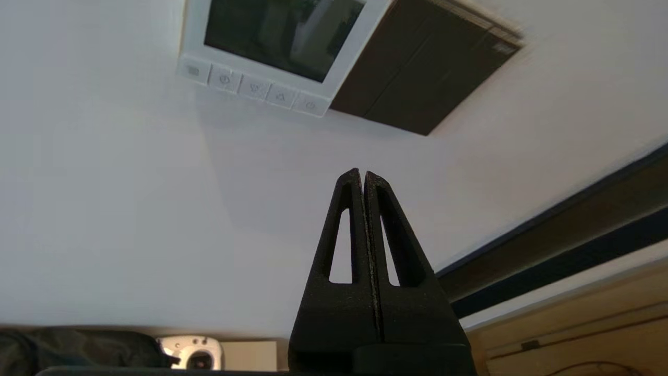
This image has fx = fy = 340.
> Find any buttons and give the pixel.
(252, 87)
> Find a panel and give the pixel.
(198, 31)
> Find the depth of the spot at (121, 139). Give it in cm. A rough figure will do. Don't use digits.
Twenty-three centimetres
